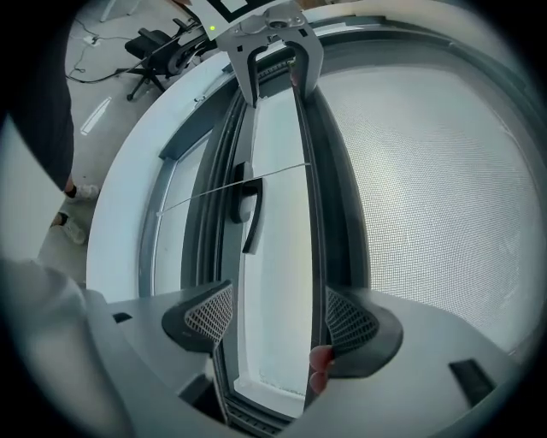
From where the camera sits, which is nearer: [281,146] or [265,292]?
[265,292]

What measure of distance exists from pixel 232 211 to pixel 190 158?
2.036 ft

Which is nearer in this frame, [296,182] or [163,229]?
[296,182]

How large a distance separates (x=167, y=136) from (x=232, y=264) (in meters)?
0.988

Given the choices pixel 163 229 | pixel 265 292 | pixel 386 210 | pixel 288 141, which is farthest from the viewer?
pixel 163 229

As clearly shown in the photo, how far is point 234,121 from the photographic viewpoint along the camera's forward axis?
0.258m

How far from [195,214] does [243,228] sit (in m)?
0.089

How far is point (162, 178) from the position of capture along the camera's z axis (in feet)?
1.951

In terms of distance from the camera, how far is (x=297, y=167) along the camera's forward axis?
22.1 cm

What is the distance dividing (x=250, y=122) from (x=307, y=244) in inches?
13.32

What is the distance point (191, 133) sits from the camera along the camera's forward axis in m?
0.505

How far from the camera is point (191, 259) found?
0.592ft

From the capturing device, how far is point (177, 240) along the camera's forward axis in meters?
0.481

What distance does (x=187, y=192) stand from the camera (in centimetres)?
51.0

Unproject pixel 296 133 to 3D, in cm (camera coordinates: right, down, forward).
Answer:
(4.4, -18.6, 24.5)

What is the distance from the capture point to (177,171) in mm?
626

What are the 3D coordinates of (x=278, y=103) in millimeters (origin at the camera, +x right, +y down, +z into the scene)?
(7, -339, 304)
